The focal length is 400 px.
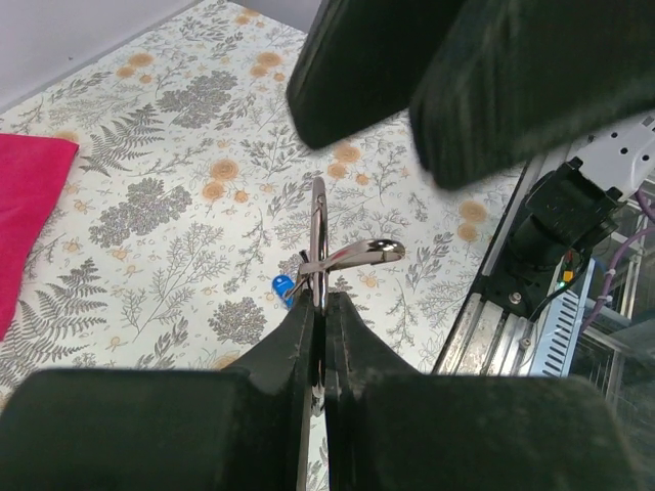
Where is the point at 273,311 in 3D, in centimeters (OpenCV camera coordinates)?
(-6.4, 6.9, 45.4)

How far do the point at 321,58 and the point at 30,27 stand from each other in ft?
2.476

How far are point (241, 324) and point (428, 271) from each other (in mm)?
237

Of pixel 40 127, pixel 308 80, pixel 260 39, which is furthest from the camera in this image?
pixel 260 39

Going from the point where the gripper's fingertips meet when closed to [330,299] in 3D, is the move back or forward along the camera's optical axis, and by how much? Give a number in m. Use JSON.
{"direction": "back", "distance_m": 0.019}

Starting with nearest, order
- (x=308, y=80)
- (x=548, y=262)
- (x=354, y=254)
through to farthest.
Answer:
(x=308, y=80)
(x=354, y=254)
(x=548, y=262)

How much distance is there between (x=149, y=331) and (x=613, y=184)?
0.499 m

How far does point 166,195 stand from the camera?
1.732 ft

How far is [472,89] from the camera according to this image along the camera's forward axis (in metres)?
0.041

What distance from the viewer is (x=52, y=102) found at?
604 mm

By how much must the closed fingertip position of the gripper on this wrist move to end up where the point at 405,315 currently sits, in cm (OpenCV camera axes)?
(9.3, 5.7, 31.8)

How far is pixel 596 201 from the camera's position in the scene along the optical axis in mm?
396

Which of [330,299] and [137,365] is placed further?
[137,365]

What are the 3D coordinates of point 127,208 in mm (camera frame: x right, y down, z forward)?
(-262, -56, 512)

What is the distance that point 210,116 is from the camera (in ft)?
2.033

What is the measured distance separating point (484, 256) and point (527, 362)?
0.144m

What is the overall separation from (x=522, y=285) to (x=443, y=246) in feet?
0.353

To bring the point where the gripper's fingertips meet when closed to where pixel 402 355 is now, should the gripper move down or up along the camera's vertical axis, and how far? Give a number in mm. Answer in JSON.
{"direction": "down", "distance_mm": 97}

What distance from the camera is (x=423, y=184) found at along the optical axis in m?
0.583

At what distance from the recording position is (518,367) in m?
0.443

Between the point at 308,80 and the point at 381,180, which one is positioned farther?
the point at 381,180

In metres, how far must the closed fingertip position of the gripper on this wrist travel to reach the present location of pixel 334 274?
0.339

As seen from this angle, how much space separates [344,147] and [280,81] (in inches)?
7.38

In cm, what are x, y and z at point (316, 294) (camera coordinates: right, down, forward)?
(-0.4, 1.4, 13.0)

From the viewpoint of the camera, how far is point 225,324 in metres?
0.440

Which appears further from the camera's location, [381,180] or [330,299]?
[381,180]

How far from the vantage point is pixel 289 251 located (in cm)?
50.0
